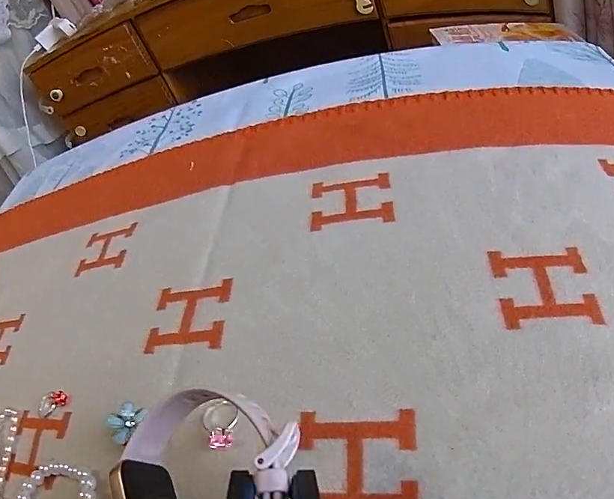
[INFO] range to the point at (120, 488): 11.9 centimetres
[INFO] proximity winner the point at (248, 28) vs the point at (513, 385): the point at (513, 385)
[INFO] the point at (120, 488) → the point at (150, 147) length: 34.7 centimetres
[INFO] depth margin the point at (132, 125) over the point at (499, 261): 27.6 centimetres
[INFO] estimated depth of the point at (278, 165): 30.9 centimetres
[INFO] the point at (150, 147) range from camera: 40.8 centimetres
